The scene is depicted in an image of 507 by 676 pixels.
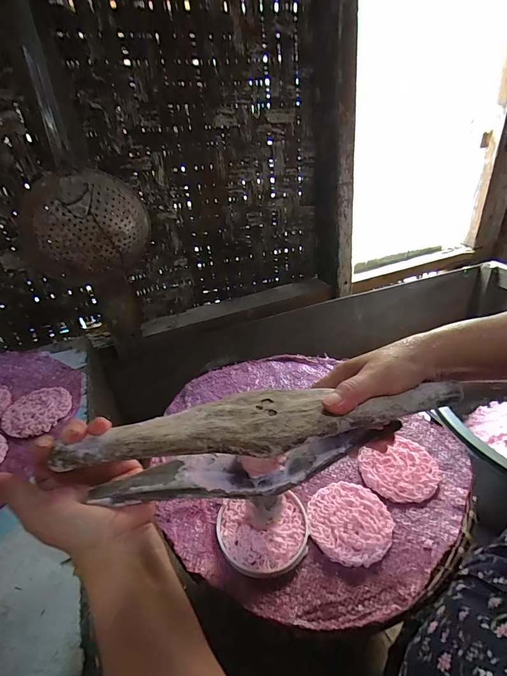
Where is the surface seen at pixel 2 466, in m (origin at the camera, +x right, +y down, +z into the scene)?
(-0.277, 0.141, 0.394)

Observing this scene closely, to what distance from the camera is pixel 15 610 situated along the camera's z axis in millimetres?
278

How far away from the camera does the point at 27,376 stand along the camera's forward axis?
1.713 feet

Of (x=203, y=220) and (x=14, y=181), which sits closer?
(x=14, y=181)

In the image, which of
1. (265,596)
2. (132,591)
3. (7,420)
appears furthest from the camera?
(7,420)

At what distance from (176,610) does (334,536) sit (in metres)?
0.154

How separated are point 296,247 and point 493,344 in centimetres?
64.7

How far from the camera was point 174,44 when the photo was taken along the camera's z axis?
0.619m

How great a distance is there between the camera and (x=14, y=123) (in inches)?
22.73

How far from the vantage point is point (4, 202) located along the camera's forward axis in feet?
2.032

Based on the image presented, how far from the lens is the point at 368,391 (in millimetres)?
276

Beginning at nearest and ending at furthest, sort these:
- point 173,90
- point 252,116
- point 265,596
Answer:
point 265,596 → point 173,90 → point 252,116

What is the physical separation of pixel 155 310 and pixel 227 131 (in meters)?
0.415

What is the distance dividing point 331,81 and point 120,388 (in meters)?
0.724

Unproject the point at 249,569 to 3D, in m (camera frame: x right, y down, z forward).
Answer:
(-0.003, 0.201, 0.310)

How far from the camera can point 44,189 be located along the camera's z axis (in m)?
0.482

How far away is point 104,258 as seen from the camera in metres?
0.561

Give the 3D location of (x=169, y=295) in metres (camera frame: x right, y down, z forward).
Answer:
(-0.199, -0.102, 0.848)

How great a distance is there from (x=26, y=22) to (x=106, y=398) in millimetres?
523

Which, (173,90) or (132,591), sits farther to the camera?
(173,90)

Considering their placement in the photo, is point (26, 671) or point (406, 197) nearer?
point (26, 671)

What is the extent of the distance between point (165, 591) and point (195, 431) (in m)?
0.111

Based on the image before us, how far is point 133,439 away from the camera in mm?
258
